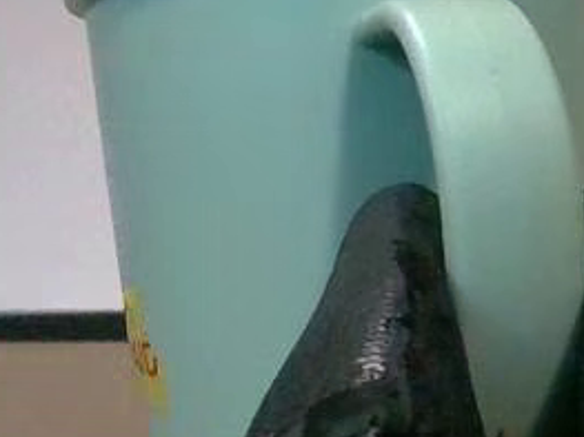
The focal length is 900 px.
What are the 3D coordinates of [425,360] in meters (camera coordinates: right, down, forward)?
(0.010, 0.010, 0.064)

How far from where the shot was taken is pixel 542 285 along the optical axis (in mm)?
73

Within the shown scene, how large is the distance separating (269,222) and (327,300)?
4.1 centimetres

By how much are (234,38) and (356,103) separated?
17 mm

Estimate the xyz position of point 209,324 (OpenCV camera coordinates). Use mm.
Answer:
(-10, 14, 123)

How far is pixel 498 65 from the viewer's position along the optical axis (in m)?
0.079

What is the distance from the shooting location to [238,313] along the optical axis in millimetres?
119

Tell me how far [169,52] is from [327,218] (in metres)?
0.029

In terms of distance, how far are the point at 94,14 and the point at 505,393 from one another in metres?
0.084

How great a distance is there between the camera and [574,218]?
75 millimetres

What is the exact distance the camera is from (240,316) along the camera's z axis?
0.391 feet

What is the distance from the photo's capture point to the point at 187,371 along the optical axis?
5.03 inches

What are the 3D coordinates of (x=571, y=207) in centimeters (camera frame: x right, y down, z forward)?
(2.4, -0.1, 7.5)

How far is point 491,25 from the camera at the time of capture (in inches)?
3.27

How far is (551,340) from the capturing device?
0.240 ft

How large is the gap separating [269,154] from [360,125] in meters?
0.012

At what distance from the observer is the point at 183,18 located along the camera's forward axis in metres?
0.113
